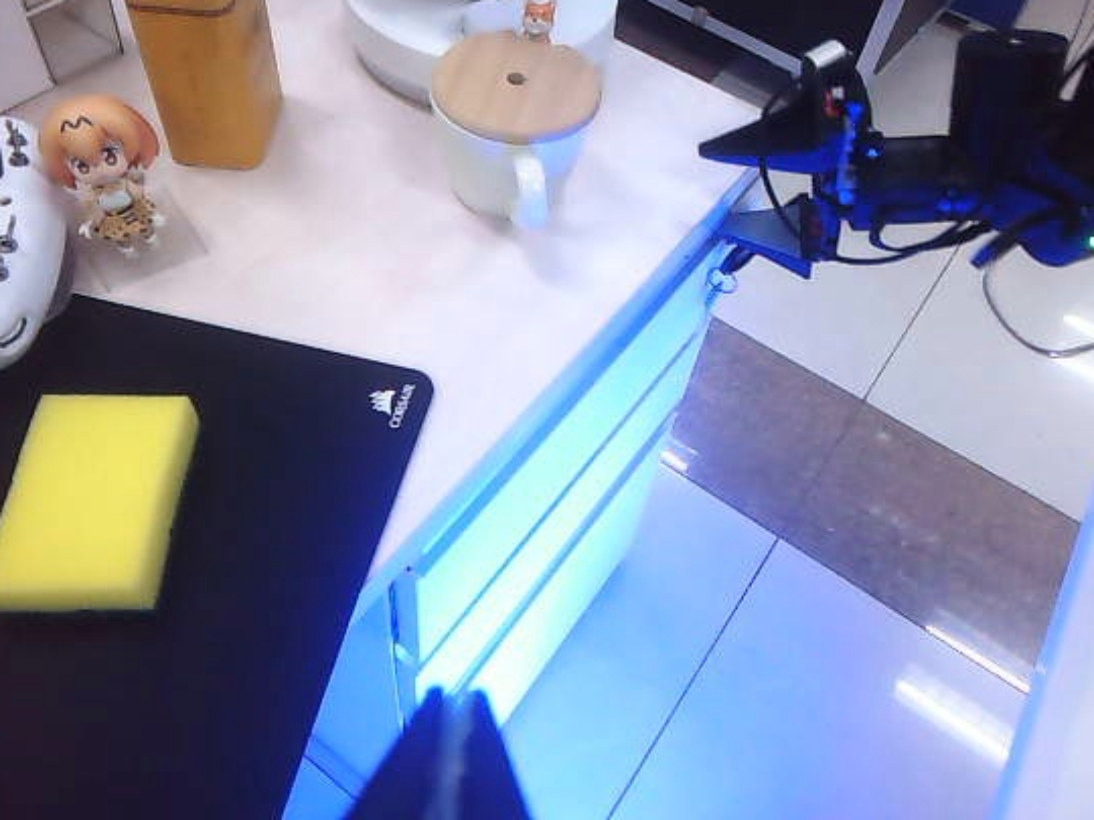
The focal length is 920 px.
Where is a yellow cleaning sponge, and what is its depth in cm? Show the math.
Position in the image: (80, 535)
Edges: (60, 610), (112, 395)
Size in the image = √((112 − 60)² + (610 − 395)²) = 221 px
Real size ≈ 10.1 cm
Distance = focal length × real size ÷ size in the image = 920 × 10.1 ÷ 221 = 42.0 cm
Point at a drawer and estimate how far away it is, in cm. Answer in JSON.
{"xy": [436, 592], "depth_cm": 54.3}
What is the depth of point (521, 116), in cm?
53.7
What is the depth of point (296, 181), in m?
0.601
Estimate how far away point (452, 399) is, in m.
0.506
